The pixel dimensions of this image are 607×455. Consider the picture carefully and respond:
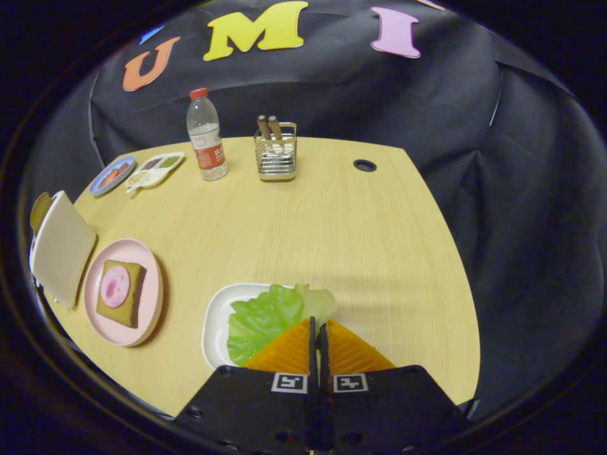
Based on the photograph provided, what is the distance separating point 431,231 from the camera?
30.6 centimetres

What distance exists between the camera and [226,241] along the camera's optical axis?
0.945ft

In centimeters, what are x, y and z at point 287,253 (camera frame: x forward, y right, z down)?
(27.5, -2.2, 4.1)

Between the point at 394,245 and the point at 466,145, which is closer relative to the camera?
the point at 394,245

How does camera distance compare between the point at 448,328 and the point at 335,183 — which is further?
the point at 335,183

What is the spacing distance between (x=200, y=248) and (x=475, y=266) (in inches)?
32.41

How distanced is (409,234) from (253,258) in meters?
0.245

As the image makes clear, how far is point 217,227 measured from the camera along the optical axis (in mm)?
309

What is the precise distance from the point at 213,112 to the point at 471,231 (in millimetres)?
877

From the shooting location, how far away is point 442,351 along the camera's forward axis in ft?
0.517

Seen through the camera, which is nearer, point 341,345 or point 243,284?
point 341,345

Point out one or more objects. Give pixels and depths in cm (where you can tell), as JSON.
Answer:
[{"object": "pink plate", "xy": [152, 303]}, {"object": "leafy greens", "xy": [269, 313]}, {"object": "wire holder", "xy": [275, 152]}, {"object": "toaster", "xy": [63, 247]}, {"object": "bottle", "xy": [206, 136], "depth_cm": 31.2}, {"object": "bread", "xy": [123, 292]}]

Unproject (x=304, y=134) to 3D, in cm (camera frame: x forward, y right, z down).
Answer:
(65.2, -0.5, -37.9)

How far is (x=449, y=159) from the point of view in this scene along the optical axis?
622 mm

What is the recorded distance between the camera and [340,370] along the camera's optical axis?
70 millimetres

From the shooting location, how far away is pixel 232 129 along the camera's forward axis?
635 millimetres

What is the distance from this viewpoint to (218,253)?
0.896ft

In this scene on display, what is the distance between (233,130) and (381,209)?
0.624m
